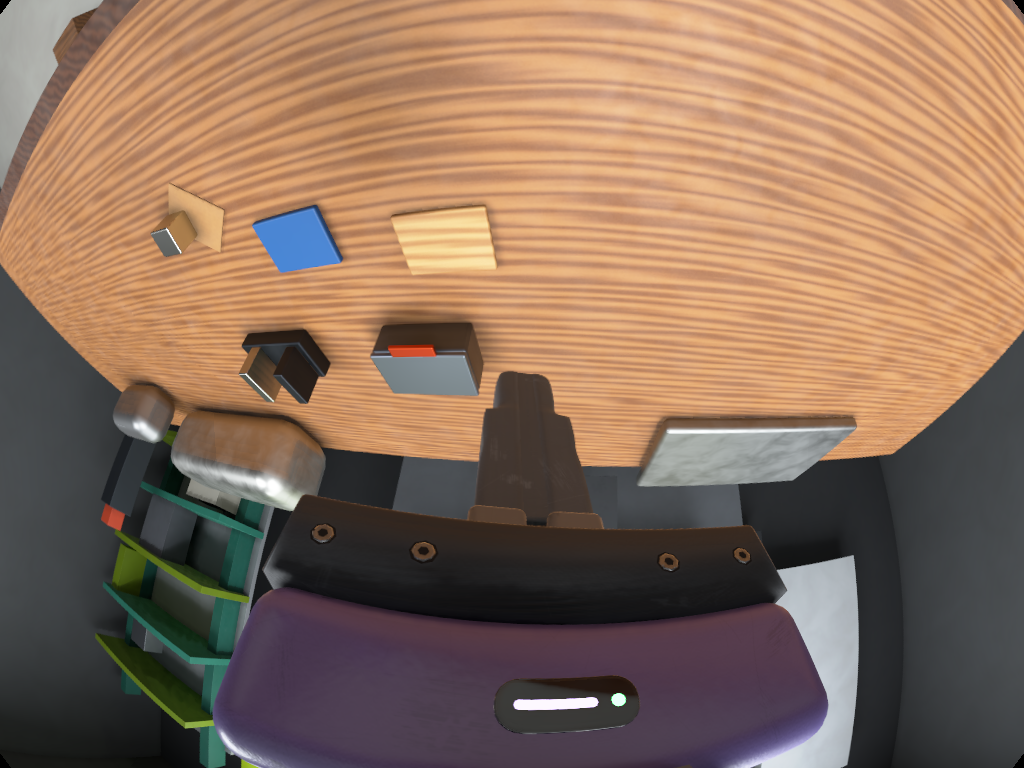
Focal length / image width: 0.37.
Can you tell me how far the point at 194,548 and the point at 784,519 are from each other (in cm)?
471.7

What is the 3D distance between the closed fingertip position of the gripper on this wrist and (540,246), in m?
0.263

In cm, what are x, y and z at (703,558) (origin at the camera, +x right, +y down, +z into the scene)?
(3.6, 3.3, 6.1)

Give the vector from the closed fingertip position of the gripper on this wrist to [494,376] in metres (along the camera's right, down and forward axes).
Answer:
(-0.029, -0.019, 0.422)

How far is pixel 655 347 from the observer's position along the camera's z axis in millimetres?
480

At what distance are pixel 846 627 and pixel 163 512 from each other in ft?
16.603

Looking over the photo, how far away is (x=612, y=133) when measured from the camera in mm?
259

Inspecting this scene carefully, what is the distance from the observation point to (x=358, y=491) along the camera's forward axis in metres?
2.877

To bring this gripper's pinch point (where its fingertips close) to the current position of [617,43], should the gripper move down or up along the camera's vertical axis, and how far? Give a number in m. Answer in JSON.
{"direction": "up", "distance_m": 0.258}

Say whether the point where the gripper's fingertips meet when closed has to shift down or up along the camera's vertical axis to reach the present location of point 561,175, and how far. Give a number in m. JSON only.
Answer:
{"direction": "up", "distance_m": 0.192}

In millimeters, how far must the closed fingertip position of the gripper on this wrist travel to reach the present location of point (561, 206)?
250

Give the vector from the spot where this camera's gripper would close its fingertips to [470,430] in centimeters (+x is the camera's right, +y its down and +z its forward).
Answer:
(-8.5, 8.4, 58.8)

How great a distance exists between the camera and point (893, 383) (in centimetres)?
45.7

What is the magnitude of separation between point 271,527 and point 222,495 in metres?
0.894

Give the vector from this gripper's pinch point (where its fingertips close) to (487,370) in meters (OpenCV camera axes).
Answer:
(-0.039, -0.028, 0.410)

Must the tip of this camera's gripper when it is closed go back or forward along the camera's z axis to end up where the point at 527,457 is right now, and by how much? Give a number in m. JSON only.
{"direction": "back", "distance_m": 0.053}

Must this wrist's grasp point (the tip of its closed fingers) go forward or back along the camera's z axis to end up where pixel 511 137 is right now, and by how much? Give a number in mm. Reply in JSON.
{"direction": "forward", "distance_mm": 120}

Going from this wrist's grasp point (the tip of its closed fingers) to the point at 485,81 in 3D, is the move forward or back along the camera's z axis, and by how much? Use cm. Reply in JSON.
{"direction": "forward", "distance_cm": 7.9}

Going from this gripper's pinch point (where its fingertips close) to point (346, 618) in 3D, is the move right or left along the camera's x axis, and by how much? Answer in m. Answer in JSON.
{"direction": "left", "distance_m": 0.026}

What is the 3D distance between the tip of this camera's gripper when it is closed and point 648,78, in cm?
26.9
